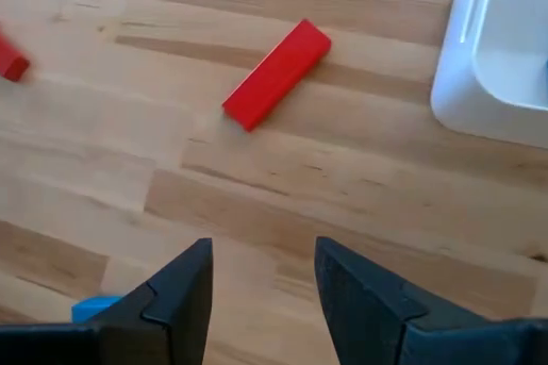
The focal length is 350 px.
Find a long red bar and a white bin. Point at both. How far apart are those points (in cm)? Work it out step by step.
Long red bar: pixel (277, 72), depth ≈ 26.0 cm
White bin: pixel (500, 79), depth ≈ 24.4 cm
Gap in the image plane ≈ 15.8 cm
Depth gap = 26.0 - 24.4 = 1.6 cm
Total distance = sqrt(gap in the image plane^2 + depth gap^2) = sqrt(15.8^2 + 1.6^2) = 15.9 cm
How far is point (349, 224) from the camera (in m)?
0.259
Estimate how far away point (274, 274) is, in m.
0.266
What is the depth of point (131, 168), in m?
0.292
